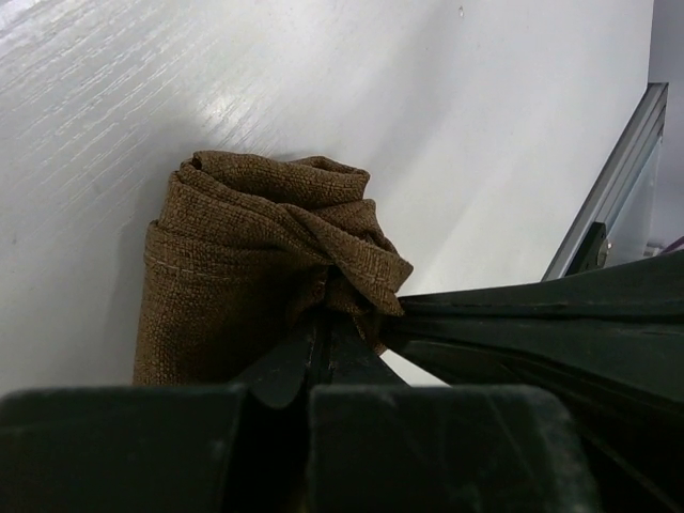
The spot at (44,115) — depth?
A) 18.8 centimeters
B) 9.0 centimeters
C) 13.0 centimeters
B
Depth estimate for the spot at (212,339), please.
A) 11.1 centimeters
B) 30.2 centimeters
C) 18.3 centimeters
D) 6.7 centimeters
A
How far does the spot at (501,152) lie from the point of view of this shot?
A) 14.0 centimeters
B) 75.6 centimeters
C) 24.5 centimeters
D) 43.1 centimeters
C
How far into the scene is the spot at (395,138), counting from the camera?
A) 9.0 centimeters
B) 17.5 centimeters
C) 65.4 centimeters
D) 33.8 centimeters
B
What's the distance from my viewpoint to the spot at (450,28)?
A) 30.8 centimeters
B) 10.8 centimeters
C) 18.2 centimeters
C
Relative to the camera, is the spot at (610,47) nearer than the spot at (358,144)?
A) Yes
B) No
B
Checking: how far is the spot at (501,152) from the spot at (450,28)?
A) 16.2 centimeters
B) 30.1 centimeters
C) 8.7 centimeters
C
